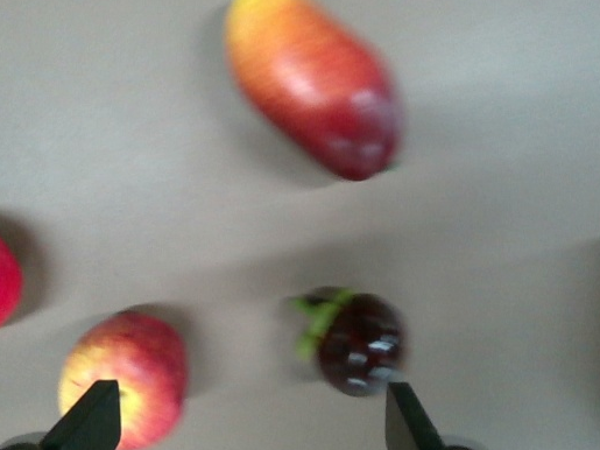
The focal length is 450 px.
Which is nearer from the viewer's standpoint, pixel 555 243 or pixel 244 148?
pixel 244 148

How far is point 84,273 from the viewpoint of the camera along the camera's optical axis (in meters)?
0.281

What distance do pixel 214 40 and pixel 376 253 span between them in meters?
0.168

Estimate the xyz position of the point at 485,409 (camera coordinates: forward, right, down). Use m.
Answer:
(0.333, 0.136, 0.136)

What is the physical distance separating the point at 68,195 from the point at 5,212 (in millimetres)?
40

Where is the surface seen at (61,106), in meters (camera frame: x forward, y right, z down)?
(0.263, -0.142, -0.070)

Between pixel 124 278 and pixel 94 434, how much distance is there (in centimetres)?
16.8

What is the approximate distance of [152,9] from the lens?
0.856 feet

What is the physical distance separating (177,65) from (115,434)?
205 mm

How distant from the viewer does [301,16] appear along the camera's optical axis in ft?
0.743

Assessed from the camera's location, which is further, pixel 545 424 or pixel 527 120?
pixel 545 424

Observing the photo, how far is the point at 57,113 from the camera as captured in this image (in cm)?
26.4

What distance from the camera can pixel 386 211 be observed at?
0.982 feet

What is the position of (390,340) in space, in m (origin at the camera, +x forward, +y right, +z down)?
(0.264, 0.053, 0.068)

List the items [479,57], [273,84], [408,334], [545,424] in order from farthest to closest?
[545,424], [408,334], [479,57], [273,84]

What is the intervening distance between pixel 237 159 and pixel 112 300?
122 millimetres

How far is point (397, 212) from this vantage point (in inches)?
11.83

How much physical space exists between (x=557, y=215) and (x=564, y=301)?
6.3 centimetres

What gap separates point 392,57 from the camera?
0.931ft

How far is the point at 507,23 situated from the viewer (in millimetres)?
290

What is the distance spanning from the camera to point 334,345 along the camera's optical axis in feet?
0.855

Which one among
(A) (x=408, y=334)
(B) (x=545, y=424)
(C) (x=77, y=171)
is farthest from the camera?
(B) (x=545, y=424)

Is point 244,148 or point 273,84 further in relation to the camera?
point 244,148
